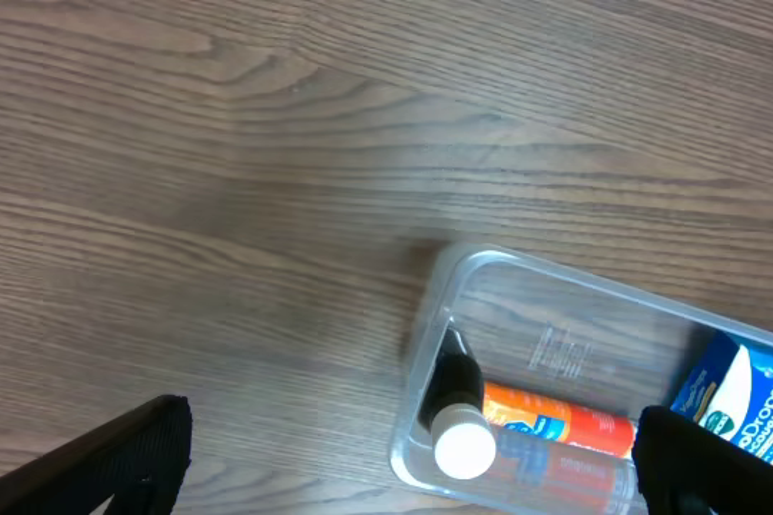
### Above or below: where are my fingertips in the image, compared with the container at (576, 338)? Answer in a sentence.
The fingertips appear below the container at (576, 338) in the image.

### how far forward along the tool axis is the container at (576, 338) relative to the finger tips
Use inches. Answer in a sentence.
Projected onto the approach axis, the distance from the fingertips to the container at (576, 338) comes to 8.3 in.

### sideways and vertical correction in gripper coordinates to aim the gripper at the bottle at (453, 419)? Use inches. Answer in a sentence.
It's 0.8 in right and 3.8 in down in the gripper's frame.

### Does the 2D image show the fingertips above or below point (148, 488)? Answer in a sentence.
The fingertips appear above point (148, 488) in the 2D image.

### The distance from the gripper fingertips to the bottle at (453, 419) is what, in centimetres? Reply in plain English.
Straight-line range from the fingertips to the bottle at (453, 419): 13.8 cm.

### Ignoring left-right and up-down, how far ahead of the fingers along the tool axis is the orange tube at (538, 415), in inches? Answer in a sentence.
Counting only the direction the gripper points, the orange tube at (538, 415) is ahead of the jaw tips by 6.6 in.

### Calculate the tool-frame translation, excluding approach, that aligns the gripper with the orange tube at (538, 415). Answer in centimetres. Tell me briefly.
Go 8.7 cm right and 16.3 cm down.

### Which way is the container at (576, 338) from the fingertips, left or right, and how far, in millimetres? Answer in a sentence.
The lateral move that lines the hand up with the container at (576, 338) is 121 mm right.

